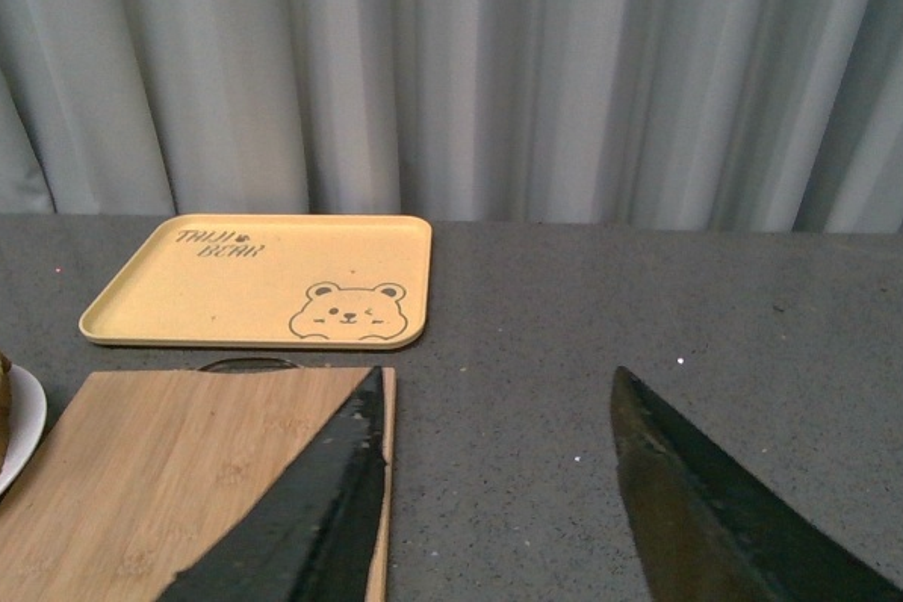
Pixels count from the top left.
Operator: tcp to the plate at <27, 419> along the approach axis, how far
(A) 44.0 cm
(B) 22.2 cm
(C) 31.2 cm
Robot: B
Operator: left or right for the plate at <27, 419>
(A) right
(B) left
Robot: B
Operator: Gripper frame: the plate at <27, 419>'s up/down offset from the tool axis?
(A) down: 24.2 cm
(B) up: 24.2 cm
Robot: A
